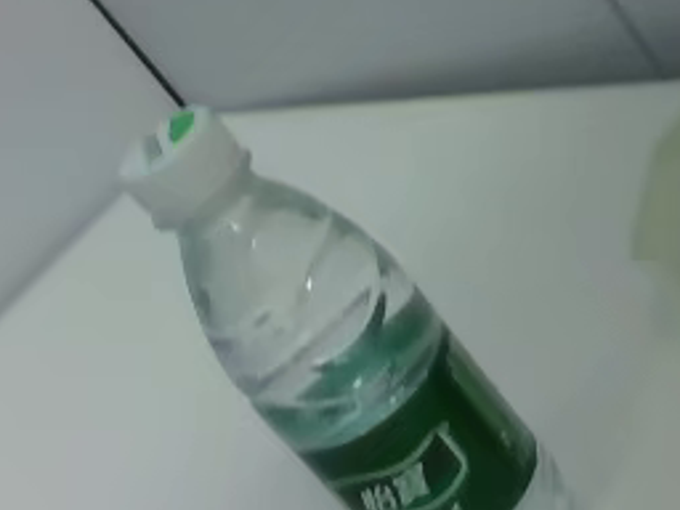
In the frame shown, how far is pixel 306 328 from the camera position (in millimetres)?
449

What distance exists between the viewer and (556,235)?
646mm

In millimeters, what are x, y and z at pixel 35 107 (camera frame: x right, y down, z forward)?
(-186, -90, 995)

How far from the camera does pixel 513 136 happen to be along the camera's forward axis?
2.412 ft

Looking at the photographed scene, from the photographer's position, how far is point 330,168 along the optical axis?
839 millimetres

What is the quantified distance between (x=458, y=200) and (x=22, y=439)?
25.9 centimetres

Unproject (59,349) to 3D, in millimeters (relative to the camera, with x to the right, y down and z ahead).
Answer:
(-150, 51, 877)

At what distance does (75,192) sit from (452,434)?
589mm

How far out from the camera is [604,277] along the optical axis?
602mm

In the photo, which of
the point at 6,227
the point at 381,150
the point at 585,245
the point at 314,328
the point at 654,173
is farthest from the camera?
the point at 6,227

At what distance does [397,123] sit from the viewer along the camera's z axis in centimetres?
83.0

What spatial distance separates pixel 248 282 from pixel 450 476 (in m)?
0.08

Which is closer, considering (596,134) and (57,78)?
(596,134)

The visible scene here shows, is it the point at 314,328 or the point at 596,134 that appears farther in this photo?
the point at 596,134

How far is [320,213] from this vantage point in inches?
18.06

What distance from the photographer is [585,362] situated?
22.35 inches

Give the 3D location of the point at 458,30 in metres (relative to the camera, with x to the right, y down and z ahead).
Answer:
(0.059, -0.113, 0.801)

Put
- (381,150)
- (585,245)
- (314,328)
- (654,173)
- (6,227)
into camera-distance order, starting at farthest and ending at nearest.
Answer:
(6,227) > (381,150) > (585,245) > (654,173) > (314,328)

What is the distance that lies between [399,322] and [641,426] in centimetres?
11.1

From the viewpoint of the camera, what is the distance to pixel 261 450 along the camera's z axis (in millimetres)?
664

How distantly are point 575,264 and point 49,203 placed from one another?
0.47m

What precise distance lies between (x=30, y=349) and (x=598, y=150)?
0.37m
